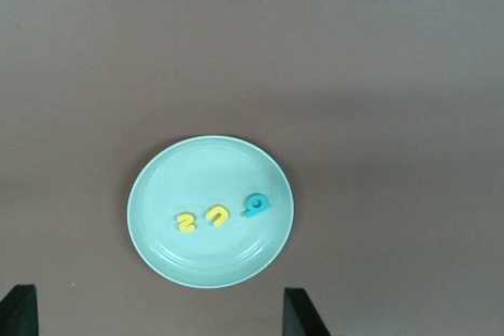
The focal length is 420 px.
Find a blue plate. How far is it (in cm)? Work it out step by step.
Location: (209, 210)
Edges: (127, 212), (293, 212)
Apparent span = 293 - 127 = 166 px
Real span ≈ 19.7 cm
Depth = focal length * real span / apparent span = 420 * 19.7 / 166 = 49.8 cm
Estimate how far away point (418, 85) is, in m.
0.493
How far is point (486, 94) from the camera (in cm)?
49.9
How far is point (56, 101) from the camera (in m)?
0.479
